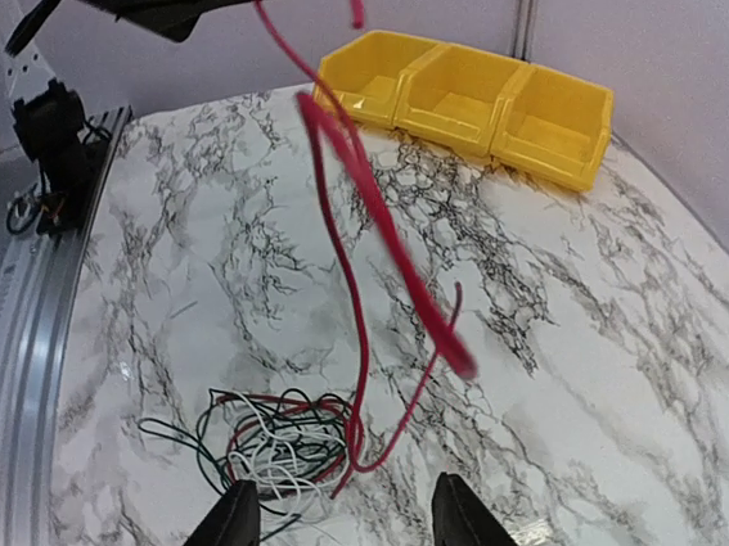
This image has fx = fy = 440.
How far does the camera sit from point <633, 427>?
About 28.4 centimeters from the camera.
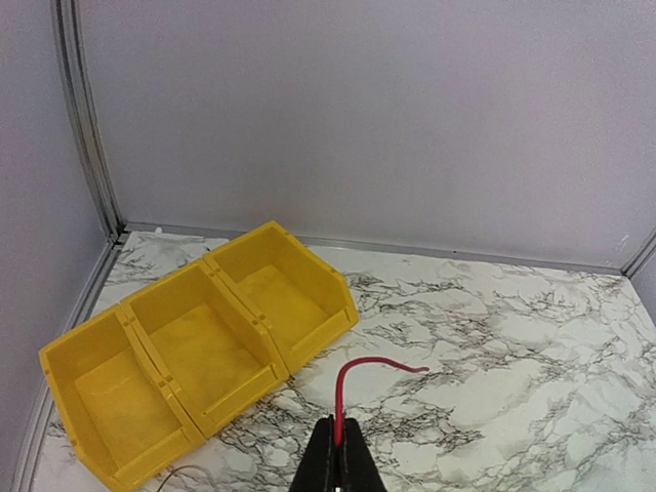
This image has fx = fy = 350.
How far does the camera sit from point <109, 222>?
About 54.2 centimeters from the camera.
